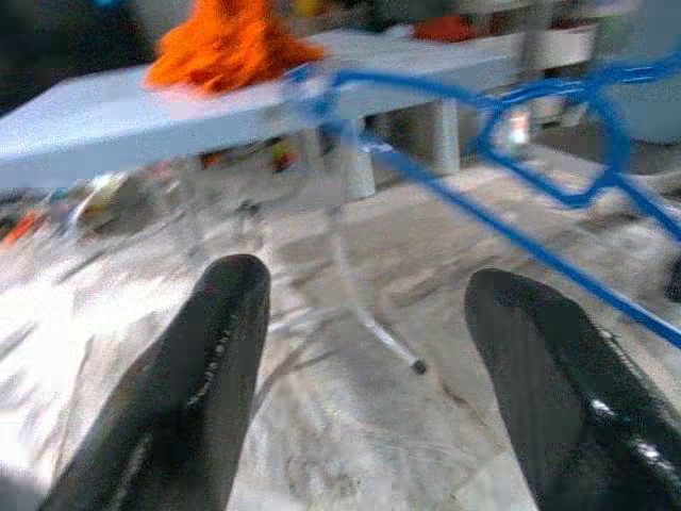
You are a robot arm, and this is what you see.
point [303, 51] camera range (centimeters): 78
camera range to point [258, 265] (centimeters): 9
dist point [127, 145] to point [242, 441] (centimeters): 53
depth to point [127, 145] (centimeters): 52
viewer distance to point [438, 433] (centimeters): 93
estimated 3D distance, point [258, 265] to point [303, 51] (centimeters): 78
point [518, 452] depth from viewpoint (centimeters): 8
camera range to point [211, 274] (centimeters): 9
